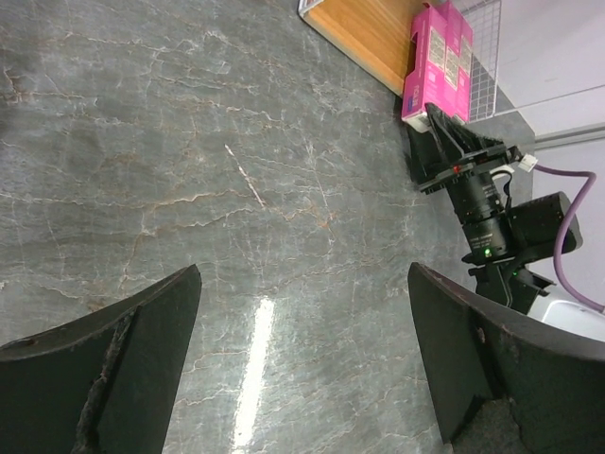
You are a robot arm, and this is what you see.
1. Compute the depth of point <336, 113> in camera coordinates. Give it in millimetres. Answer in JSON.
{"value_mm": 417}
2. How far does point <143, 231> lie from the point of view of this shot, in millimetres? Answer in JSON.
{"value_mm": 274}
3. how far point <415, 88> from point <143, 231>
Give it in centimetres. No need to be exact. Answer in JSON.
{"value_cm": 36}
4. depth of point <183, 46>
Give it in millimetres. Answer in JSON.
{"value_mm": 301}
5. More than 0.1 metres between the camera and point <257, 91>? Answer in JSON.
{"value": true}
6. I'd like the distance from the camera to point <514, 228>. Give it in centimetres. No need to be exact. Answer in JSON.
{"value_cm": 44}
